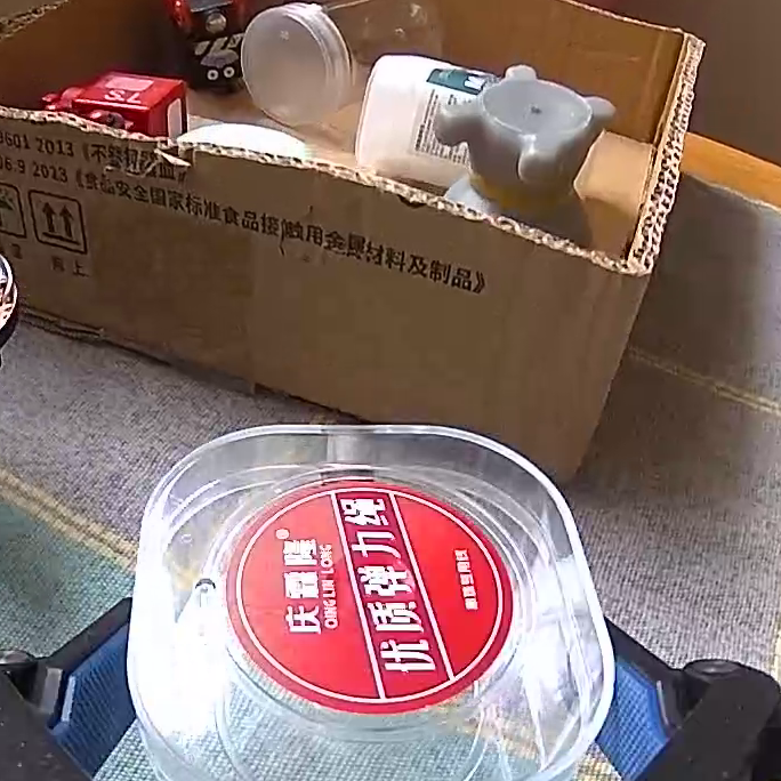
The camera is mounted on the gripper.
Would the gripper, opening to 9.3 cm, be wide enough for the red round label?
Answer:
yes
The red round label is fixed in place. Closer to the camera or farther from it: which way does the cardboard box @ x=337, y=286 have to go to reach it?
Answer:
closer
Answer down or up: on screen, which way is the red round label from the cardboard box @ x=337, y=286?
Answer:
down
